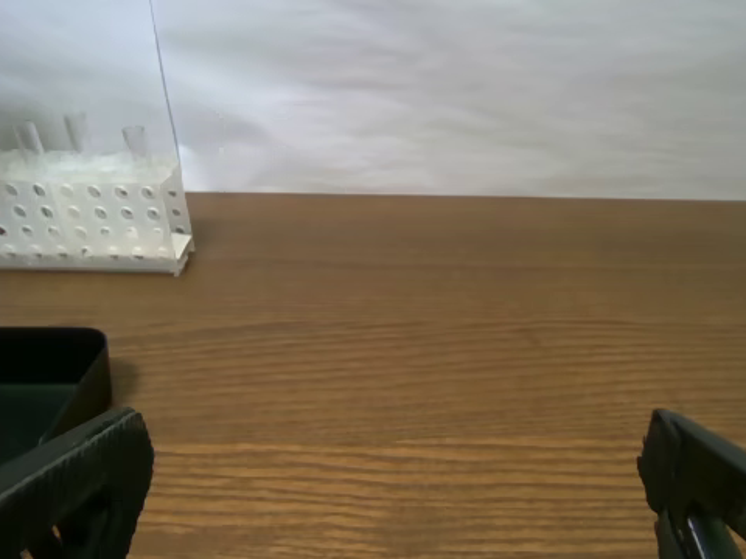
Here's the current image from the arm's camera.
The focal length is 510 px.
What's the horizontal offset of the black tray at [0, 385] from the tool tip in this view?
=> It comes to 268 mm left.
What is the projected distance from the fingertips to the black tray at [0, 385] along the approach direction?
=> Roughly 151 mm ahead of the tips.
